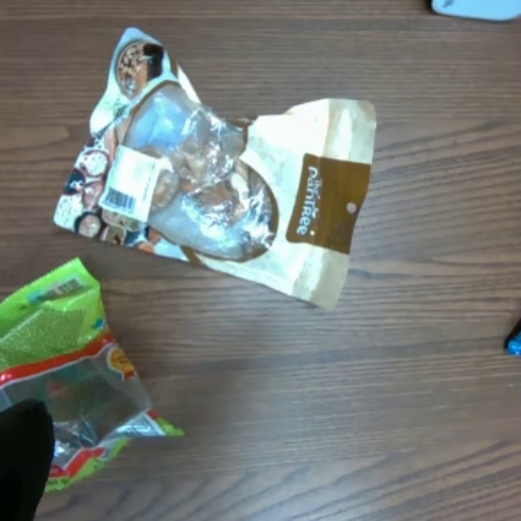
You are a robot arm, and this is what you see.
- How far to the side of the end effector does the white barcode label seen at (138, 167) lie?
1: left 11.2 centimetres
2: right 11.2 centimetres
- 1
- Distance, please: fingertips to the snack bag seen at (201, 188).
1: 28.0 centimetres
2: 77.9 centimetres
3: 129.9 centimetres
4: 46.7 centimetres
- 1
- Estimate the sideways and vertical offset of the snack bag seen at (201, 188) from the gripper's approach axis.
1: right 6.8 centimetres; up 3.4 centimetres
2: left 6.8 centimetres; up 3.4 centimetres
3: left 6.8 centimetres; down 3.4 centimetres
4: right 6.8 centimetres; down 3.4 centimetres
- 3
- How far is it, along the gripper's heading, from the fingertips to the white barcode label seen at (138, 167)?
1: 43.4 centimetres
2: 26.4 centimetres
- 2
